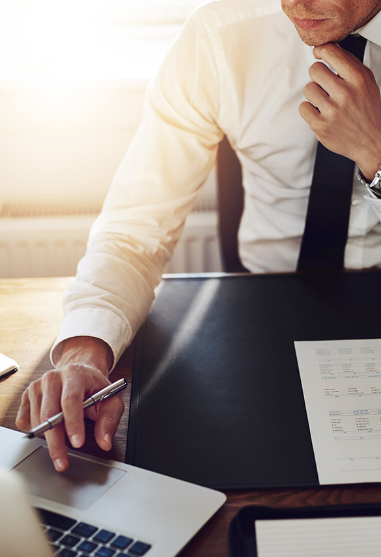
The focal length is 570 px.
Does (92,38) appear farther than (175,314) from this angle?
Yes

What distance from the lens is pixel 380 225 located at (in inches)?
40.9

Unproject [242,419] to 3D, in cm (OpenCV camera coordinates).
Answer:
(6, 16, 66)

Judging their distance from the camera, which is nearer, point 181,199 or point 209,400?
point 209,400

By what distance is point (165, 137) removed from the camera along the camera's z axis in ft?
3.42

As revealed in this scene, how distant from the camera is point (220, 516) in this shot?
54 cm

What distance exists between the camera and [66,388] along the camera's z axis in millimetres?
644

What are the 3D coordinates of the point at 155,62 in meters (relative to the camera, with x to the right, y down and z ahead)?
(-0.10, -0.60, 1.58)

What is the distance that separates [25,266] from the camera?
169 cm

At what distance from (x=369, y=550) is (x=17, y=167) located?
1.41 m

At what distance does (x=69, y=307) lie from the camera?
0.84 metres

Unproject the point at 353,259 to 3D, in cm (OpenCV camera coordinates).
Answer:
(30, -3, 105)

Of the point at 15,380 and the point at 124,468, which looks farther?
the point at 15,380

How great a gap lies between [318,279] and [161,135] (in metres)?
0.38

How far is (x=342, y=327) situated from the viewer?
0.81 meters

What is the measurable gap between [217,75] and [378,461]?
73 cm

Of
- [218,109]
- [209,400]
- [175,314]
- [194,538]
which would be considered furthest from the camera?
[218,109]

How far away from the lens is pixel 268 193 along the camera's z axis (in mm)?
1138

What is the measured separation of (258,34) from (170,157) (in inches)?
10.4

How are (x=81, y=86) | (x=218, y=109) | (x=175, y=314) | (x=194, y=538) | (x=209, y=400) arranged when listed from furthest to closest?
(x=81, y=86), (x=218, y=109), (x=175, y=314), (x=209, y=400), (x=194, y=538)

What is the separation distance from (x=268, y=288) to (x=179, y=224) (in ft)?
0.74

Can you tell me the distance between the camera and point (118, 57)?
1659mm

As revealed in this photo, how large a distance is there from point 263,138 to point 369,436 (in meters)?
0.61
